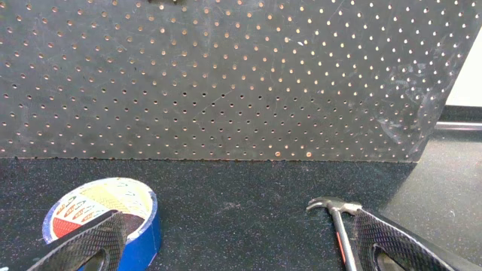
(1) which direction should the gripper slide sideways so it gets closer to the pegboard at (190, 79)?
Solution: left
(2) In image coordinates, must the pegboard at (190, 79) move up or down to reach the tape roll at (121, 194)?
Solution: down
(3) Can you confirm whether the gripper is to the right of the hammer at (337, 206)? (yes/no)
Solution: no
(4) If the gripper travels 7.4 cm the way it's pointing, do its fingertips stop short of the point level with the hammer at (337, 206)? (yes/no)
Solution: yes
